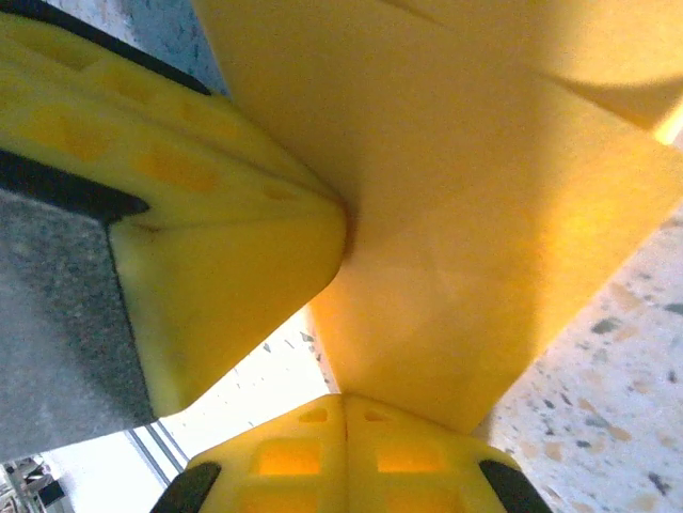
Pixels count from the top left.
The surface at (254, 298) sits 6.0 cm from the camera.
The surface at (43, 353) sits 4.9 cm from the camera.
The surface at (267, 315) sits 6.5 cm from the camera.
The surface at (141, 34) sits 10.2 cm from the camera.
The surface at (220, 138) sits 6.7 cm from the camera.
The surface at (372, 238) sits 7.1 cm from the camera.
